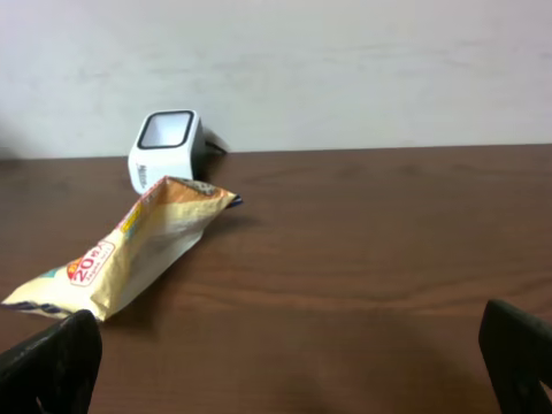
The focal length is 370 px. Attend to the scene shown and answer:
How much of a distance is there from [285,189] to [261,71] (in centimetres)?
19.1

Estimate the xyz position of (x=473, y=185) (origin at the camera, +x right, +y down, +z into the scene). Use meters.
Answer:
(0.251, -0.027, 0.468)

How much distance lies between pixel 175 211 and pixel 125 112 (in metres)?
0.351

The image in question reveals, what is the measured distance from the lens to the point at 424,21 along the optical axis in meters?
0.501

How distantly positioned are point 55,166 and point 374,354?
629 mm

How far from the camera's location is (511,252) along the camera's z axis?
14.00 inches

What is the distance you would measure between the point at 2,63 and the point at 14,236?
12.95 inches

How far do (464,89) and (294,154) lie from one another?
0.269 meters

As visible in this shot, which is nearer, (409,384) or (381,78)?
(409,384)

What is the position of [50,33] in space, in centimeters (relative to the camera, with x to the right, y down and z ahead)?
(-35.0, -26.9, 57.9)

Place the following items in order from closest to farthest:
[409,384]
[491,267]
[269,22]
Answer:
[409,384], [491,267], [269,22]

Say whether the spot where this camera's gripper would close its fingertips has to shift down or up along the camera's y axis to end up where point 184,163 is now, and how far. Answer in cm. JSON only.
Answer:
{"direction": "up", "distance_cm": 9.2}

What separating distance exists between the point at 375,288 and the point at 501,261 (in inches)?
4.97

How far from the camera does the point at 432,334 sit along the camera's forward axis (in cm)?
28.7

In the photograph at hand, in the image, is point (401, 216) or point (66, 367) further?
point (401, 216)

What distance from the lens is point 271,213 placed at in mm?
458

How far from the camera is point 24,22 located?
575 mm

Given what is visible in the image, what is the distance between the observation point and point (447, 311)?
304 mm

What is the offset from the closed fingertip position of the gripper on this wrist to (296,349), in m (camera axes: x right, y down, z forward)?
(0.014, 0.076, 0.194)

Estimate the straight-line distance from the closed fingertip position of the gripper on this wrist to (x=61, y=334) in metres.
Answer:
0.050

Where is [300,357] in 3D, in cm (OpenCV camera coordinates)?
(1.9, 11.4, 28.2)

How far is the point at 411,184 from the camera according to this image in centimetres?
48.6

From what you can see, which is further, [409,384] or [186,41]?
[186,41]

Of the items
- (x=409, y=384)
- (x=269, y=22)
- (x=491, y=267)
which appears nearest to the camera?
(x=409, y=384)

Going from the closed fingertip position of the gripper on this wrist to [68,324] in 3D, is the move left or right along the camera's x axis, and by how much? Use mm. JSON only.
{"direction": "left", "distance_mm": 48}

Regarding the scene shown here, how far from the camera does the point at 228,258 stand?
15.47 inches

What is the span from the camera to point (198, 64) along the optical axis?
1.877ft
